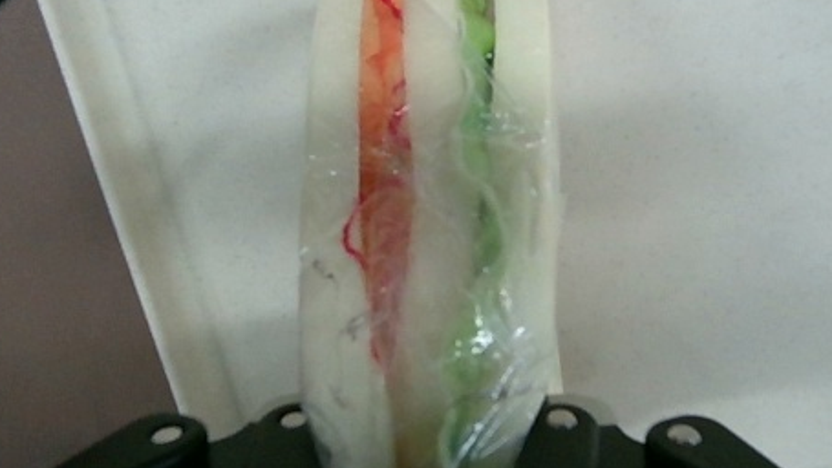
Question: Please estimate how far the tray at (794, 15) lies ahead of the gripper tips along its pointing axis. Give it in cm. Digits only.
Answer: 3.0

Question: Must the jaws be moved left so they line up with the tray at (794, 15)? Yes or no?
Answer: no

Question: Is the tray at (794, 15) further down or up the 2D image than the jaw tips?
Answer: up

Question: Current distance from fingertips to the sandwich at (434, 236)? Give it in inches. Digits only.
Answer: 2.5

